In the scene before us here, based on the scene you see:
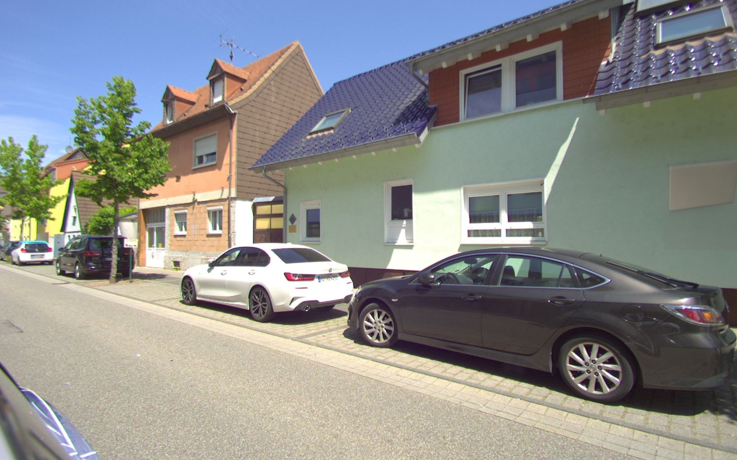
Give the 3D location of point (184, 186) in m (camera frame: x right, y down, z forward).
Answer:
(-9.01, -2.08, 18.75)

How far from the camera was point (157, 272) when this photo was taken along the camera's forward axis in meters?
20.2

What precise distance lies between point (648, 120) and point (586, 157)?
1184 mm

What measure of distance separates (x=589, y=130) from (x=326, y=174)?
25.0ft

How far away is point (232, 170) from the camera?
16.2 m

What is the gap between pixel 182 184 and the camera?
1895 cm

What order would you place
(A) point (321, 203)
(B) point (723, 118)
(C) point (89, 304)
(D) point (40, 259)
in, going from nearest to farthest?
(B) point (723, 118) → (C) point (89, 304) → (A) point (321, 203) → (D) point (40, 259)

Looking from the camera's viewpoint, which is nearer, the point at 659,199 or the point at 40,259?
the point at 659,199

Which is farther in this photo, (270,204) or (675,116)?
(270,204)

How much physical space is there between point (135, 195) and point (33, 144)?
63.5 ft

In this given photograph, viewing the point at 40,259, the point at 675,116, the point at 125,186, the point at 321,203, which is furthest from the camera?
the point at 40,259

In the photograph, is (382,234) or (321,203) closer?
(382,234)

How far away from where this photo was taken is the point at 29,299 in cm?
1025

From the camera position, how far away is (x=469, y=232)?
9832 mm

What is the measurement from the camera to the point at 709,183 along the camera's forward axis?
7.27 metres

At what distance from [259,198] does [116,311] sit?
9049 millimetres

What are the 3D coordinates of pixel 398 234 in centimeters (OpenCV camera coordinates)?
(86, 13, 1113)

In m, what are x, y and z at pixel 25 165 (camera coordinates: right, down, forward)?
(-23.43, -4.28, 26.03)

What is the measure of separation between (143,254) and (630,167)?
23.1 metres

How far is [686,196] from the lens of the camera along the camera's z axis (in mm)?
7317

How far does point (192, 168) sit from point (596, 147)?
16.8m

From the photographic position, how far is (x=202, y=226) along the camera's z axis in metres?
17.7

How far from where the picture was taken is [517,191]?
29.8ft
